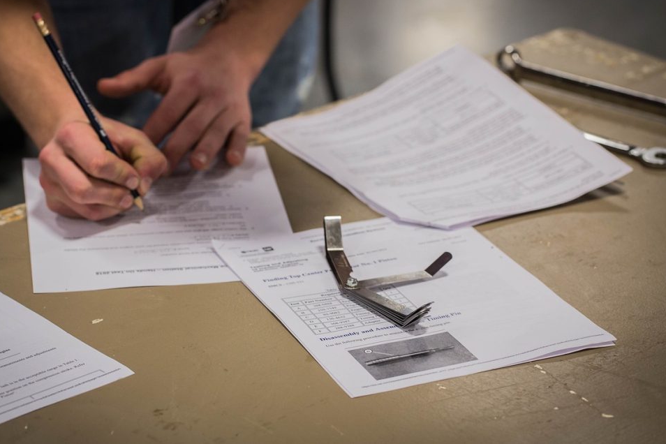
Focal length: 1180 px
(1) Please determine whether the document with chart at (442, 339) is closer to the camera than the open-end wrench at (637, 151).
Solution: yes
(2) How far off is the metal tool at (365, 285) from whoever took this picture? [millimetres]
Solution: I'd say 937mm.
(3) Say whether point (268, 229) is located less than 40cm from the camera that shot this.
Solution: no
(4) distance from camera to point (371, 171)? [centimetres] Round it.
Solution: 112cm or so.
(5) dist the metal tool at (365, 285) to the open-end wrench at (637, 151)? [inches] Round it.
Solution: It comes to 14in.
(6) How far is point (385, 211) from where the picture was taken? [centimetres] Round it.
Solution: 105cm.
